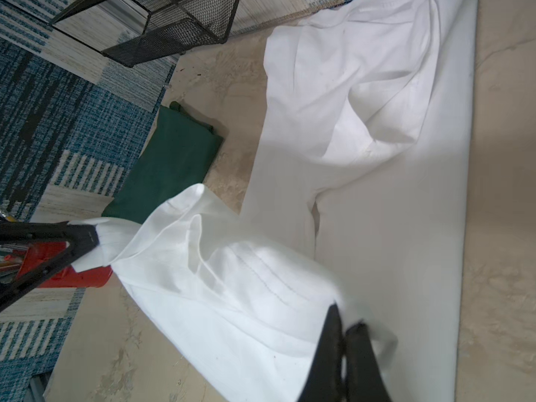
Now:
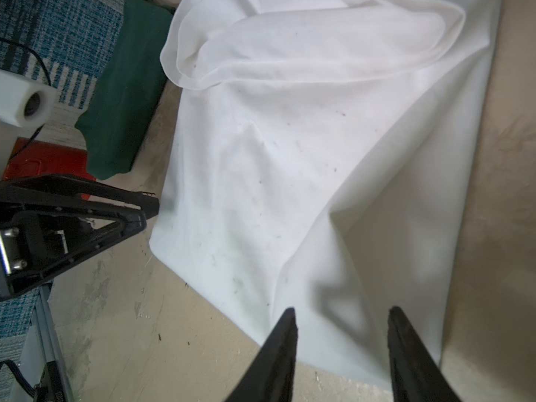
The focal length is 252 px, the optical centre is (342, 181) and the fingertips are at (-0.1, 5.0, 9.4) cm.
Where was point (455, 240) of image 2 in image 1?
[456, 346]
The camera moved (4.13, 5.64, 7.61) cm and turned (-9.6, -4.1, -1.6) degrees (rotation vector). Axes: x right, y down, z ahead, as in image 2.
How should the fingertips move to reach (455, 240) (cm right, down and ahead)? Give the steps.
Same point in image 1: (456, 346)
Lens distortion: small, but non-square pixels can throw off triangulation
Depth by eye ≈ 11.8 cm
Right of the camera ≈ 5.3 cm
Down from the camera ≈ 2.6 cm
From the fingertips = (right, down, depth) - fingertips = (5.3, 2.6, 11.8) - (-0.1, 5.0, 9.4) = (5.4, -2.4, 2.4) cm
Between the fingers? no
